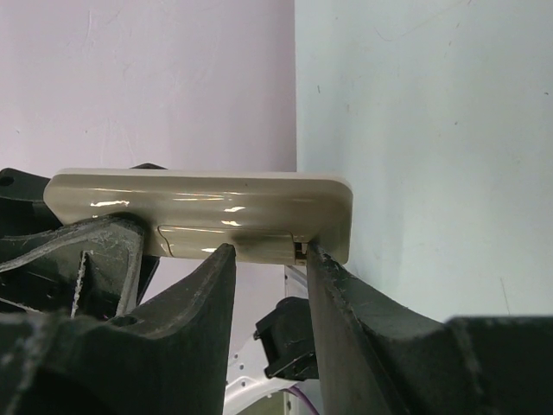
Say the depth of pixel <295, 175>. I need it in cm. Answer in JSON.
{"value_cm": 14.6}

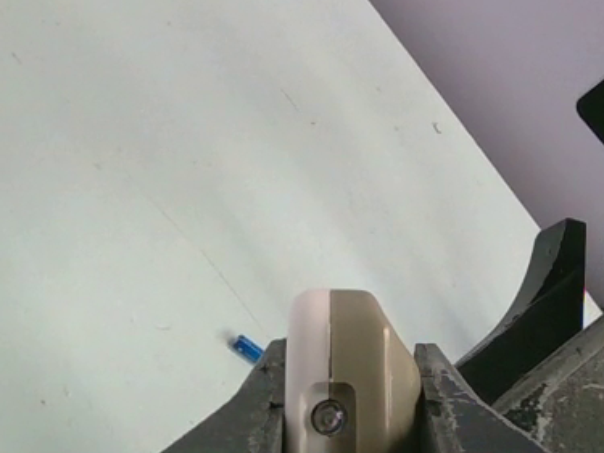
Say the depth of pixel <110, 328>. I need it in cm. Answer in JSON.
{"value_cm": 43.7}

